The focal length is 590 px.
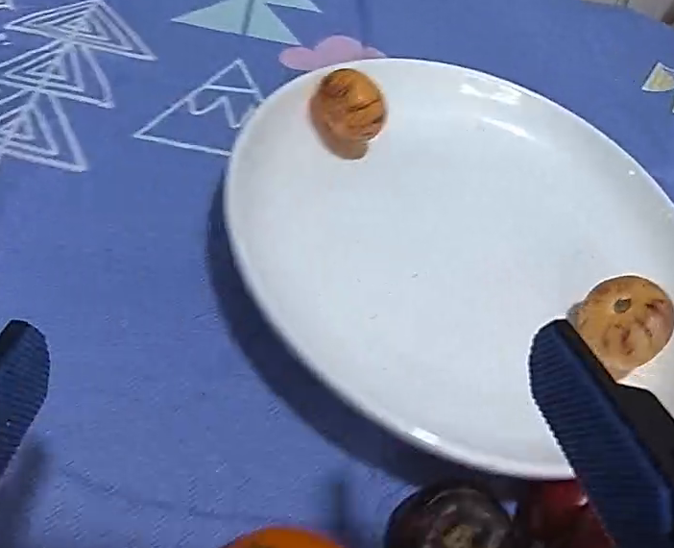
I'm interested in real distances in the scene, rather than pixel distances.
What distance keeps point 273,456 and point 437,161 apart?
0.190m

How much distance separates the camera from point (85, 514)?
0.574 ft

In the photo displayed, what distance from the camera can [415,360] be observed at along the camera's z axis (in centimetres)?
24.1

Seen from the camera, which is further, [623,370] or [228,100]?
[228,100]

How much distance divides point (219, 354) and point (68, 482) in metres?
0.078

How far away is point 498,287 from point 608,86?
11.70 inches

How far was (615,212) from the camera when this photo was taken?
326mm

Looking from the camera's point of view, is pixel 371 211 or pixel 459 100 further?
pixel 459 100

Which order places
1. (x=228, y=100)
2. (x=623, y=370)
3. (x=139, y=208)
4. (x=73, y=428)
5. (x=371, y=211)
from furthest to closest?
(x=228, y=100)
(x=371, y=211)
(x=139, y=208)
(x=623, y=370)
(x=73, y=428)

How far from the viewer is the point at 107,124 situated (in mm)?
290

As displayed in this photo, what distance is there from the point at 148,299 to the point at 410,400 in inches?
4.41

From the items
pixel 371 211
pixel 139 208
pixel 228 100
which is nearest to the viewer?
pixel 139 208

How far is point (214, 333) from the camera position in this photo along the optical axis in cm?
23.4

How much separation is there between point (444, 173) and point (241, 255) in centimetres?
14.8

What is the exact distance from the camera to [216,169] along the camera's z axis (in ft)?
0.950

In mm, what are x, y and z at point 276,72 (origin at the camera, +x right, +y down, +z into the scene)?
(-37, -125, 354)

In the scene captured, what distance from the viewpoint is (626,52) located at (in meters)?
0.520

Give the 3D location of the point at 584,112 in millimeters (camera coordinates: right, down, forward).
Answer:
(195, -117, 419)

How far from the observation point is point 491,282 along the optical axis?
0.280 m

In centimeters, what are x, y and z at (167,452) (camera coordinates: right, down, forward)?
(-5.8, 6.5, 19.8)

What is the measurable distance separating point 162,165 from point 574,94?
33.0cm

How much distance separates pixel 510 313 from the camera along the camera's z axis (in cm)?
26.9

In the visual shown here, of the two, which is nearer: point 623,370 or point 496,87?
point 623,370
